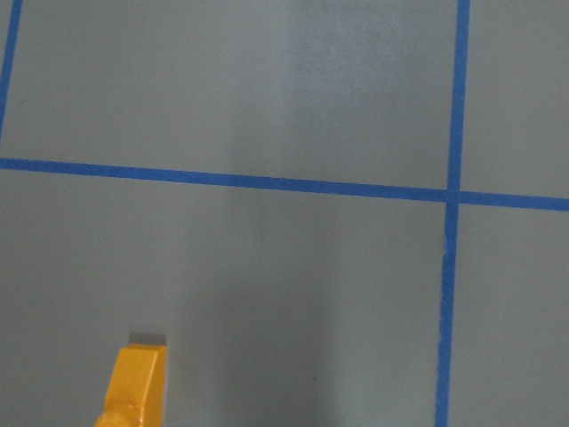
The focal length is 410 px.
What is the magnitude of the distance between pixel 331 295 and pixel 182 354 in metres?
0.131

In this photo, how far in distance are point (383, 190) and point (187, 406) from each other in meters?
0.237

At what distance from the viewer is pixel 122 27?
368 millimetres

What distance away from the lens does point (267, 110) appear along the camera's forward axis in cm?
34.9

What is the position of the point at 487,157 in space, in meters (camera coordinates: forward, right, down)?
(0.329, 0.162, -0.044)

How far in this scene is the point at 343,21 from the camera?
13.77 inches

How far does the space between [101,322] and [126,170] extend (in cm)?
13.0

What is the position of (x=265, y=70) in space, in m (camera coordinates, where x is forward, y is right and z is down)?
(0.352, -0.017, -0.121)

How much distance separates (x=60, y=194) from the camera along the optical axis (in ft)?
1.178

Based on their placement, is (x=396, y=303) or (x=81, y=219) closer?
(x=396, y=303)

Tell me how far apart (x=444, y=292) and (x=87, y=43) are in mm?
375

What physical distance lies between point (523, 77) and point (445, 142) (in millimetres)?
82

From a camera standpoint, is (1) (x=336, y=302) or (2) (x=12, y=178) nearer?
(1) (x=336, y=302)

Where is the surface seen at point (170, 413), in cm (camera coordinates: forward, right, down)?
(33.4, -9.4, 16.4)

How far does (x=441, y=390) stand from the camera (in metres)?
0.317

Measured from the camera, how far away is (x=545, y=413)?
1.014 feet

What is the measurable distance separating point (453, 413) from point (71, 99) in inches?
16.23

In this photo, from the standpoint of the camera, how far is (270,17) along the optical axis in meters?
0.356

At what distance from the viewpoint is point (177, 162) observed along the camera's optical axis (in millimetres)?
352

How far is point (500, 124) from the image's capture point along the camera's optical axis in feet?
1.085

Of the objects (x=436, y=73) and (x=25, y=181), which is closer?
(x=436, y=73)
